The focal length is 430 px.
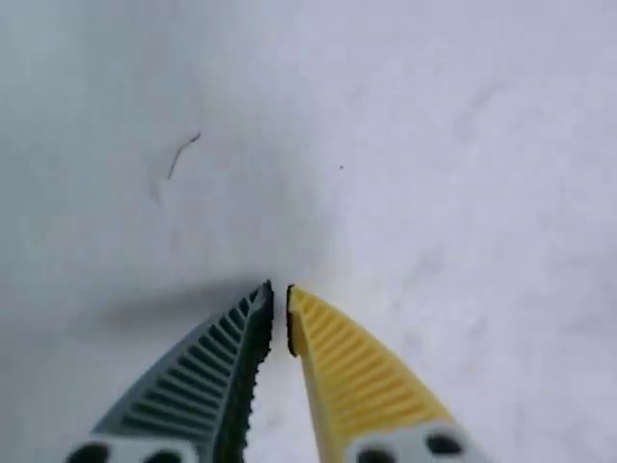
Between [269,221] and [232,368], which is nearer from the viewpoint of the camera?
[232,368]

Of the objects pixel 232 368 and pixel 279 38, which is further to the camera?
pixel 279 38

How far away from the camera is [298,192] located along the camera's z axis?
142 mm

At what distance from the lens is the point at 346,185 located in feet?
0.471

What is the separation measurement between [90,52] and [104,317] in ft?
0.270

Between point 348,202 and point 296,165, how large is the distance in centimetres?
2.1

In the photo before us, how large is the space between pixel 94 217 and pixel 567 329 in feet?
0.522

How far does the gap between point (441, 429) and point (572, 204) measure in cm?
10.6

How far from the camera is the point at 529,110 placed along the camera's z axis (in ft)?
0.494

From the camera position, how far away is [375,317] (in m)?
0.144

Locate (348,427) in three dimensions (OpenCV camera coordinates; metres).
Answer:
(0.007, 0.037, 0.084)

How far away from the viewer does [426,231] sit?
0.480 ft

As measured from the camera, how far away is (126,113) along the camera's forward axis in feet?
0.447

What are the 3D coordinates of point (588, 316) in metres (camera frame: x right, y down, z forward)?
(0.095, 0.029, 0.149)

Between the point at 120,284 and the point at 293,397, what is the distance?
6.6 cm

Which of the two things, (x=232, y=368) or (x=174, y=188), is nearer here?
(x=232, y=368)

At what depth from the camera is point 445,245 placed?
147mm

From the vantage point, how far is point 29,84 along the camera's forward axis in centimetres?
13.4

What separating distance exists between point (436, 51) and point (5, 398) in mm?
176

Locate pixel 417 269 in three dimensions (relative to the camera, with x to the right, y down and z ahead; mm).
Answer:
(36, 12, 146)

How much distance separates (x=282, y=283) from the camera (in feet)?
0.464
